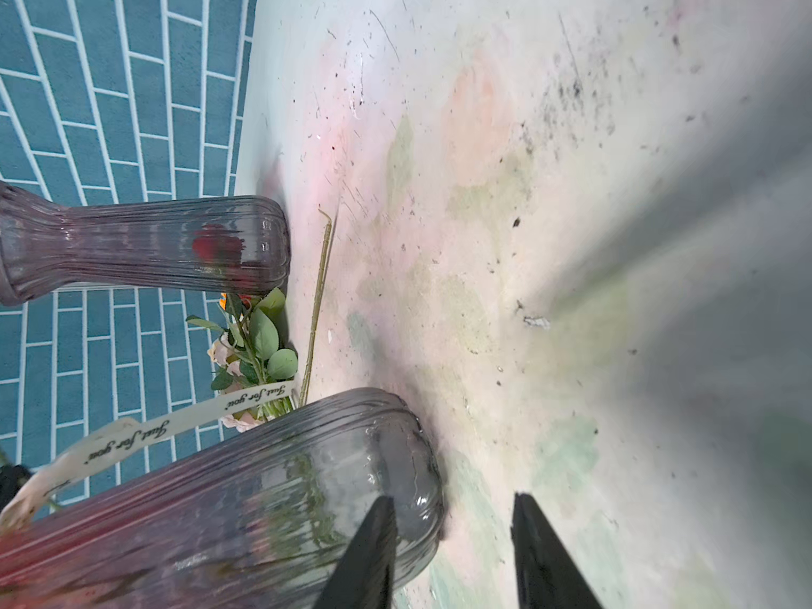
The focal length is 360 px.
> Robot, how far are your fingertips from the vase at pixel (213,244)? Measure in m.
0.369 metres.
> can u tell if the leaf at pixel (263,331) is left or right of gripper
Left.
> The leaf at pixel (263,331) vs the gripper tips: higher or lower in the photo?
Higher.
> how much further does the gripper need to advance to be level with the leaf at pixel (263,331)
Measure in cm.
29.1 centimetres.
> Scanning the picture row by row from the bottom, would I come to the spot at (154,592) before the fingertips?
Yes.
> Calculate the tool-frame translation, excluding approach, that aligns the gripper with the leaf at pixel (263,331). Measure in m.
Left by 0.204 metres, then down by 0.118 metres.
